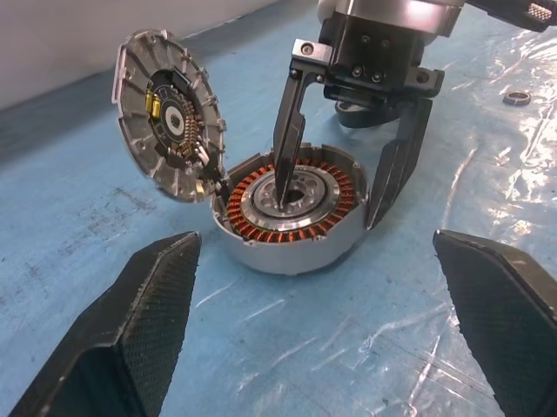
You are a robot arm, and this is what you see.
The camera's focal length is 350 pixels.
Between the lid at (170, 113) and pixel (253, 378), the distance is 0.141 m.
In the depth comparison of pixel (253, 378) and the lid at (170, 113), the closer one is pixel (253, 378).
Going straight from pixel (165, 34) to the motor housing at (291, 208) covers 0.115 m.
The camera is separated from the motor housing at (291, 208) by 0.194 m.
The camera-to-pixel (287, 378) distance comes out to 0.153 m.
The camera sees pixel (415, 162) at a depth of 0.186 m.
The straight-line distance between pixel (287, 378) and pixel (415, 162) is 0.128 m.
